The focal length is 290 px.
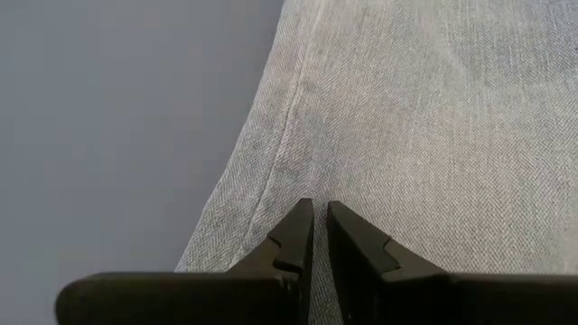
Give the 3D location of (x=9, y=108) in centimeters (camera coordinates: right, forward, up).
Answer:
(-12.8, 13.2, 2.5)

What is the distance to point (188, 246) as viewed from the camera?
10.7 cm

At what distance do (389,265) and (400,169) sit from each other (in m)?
0.063

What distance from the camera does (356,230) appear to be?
79 mm

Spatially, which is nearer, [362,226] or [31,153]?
[362,226]

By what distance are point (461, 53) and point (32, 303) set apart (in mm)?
199

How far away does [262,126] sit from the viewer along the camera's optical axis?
0.123 meters

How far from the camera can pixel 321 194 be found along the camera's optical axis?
4.47 inches

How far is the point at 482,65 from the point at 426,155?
5.4 centimetres

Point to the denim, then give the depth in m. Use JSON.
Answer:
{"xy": [396, 117], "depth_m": 0.124}

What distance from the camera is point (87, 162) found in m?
0.121

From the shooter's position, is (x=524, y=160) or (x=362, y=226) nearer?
(x=362, y=226)

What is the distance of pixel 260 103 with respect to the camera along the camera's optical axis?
12.7 cm

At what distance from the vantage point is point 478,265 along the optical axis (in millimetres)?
103

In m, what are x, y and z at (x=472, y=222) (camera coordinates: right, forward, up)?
(0.068, 0.108, -0.022)

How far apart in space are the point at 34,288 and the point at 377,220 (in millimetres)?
126

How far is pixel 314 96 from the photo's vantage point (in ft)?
0.414
